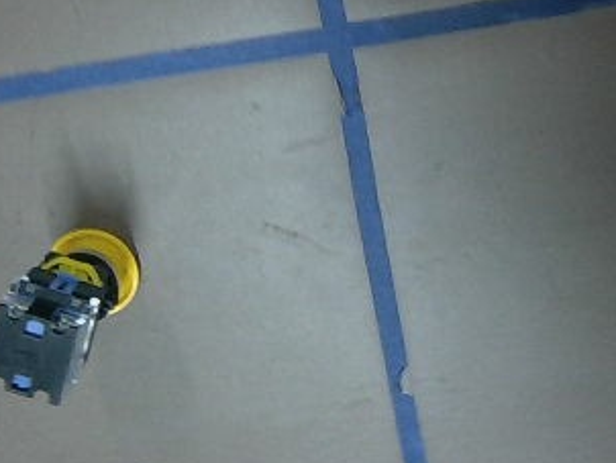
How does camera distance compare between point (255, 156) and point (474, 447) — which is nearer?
point (255, 156)

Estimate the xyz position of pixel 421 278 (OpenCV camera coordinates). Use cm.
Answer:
(4.8, 2.0, 40.8)

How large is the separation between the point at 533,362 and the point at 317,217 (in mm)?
115

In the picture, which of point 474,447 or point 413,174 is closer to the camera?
point 413,174

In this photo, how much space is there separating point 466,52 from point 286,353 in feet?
0.509

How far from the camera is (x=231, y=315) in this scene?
1.390ft

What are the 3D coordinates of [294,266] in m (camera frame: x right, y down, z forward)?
(-0.005, 0.015, 0.411)

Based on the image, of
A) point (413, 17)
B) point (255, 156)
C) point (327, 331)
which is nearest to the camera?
point (413, 17)

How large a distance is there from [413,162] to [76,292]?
141 millimetres

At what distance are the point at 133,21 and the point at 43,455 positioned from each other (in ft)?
0.692

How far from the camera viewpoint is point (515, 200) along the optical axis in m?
0.390

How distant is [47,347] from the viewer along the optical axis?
0.365 m

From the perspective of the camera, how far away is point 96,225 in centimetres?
41.3

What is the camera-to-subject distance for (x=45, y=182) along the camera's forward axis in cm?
40.7

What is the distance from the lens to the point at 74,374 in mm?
376

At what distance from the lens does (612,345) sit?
412 mm

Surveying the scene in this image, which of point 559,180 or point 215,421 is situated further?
point 215,421

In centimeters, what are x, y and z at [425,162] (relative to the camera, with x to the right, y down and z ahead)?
(4.8, -2.8, 38.7)

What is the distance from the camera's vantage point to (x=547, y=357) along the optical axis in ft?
1.369

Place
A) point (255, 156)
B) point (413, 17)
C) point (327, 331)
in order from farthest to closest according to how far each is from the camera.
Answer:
point (327, 331)
point (255, 156)
point (413, 17)

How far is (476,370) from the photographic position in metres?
0.423

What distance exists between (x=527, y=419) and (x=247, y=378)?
12.6 cm

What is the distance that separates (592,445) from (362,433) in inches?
4.10
